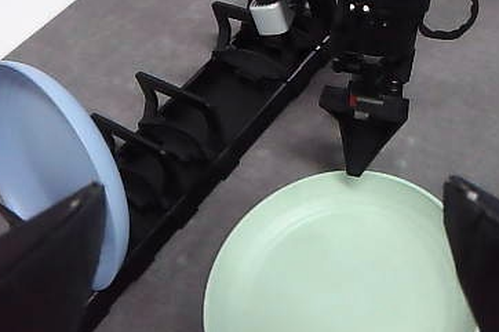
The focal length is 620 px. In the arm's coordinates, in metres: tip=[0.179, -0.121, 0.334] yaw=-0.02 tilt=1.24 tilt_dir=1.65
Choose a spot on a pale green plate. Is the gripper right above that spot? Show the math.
Pale green plate: pixel (341, 287)
Where the gripper would land: below the picture
Offset right in the picture ≈ -0.044 m
Offset up in the picture ≈ 0.169 m
Picture right, in the arm's axes = (cos(yaw), sin(yaw)) = (cos(-0.02), sin(-0.02)) = (1.000, -0.020)
Picture up, in the arm's axes = (-sin(yaw), cos(yaw)) = (0.020, 1.000)
Move = offset right · picture right + offset up · picture up = -0.044 · (1.000, -0.020) + 0.169 · (0.020, 1.000) = (-0.041, 0.170) m
New position = tip + move = (0.179, -0.121) + (-0.041, 0.170) = (0.138, 0.049) m
Distance to move = √((-0.041)² + 0.170²) = 0.175 m
Lined up (within 0.02 m)? 0.175 ≥ 0.02, so no
